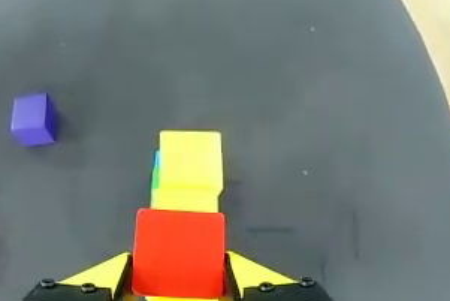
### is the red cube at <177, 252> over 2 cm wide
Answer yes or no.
Yes.

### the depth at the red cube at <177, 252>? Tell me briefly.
10.2 cm or so.

